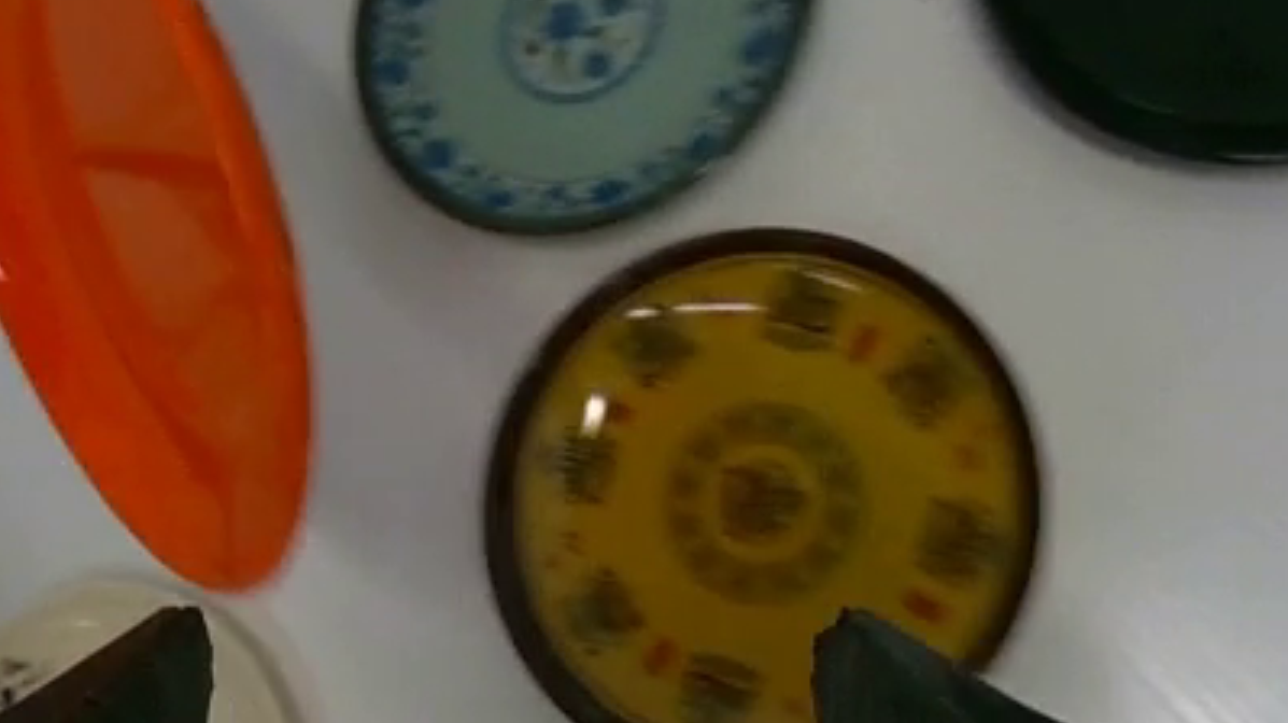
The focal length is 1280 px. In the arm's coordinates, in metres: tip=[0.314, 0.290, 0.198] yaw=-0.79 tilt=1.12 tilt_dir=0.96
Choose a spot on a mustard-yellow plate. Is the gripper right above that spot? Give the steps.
Mustard-yellow plate: pixel (763, 505)
Spot straight below the gripper: (796, 700)
Offset right in the picture ≈ -0.006 m
Offset up in the picture ≈ 0.052 m
Picture right, in the arm's axes = (cos(yaw), sin(yaw)) = (cos(-0.79), sin(-0.79)) = (0.704, -0.710)
Picture up, in the arm's axes = (-sin(yaw), cos(yaw)) = (0.710, 0.704)
Move = offset right * picture right + offset up * picture up = -0.006 * (0.704, -0.710) + 0.052 * (0.710, 0.704) = (0.033, 0.041) m
Goal = tip + move = (0.314, 0.290) + (0.033, 0.041) = (0.347, 0.331) m
Length of the move = sqrt(0.033^2 + 0.041^2) = 0.053 m
Lined up (within 0.02 m)? 0.053 >= 0.02, so no
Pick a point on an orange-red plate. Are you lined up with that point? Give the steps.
Orange-red plate: pixel (111, 182)
Spot straight below the gripper: (796, 700)
Offset right in the picture ≈ -0.104 m
Offset up in the picture ≈ 0.097 m
Picture right, in the arm's axes = (cos(yaw), sin(yaw)) = (cos(-0.79), sin(-0.79)) = (0.704, -0.710)
Picture up, in the arm's axes = (-sin(yaw), cos(yaw)) = (0.710, 0.704)
Move = offset right * picture right + offset up * picture up = -0.104 * (0.704, -0.710) + 0.097 * (0.710, 0.704) = (-0.004, 0.142) m
Goal = tip + move = (0.314, 0.290) + (-0.004, 0.142) = (0.310, 0.432) m
Length of the move = sqrt((-0.004)^2 + 0.142^2) = 0.142 m
Lined up (within 0.02 m)? 0.142 >= 0.02, so no
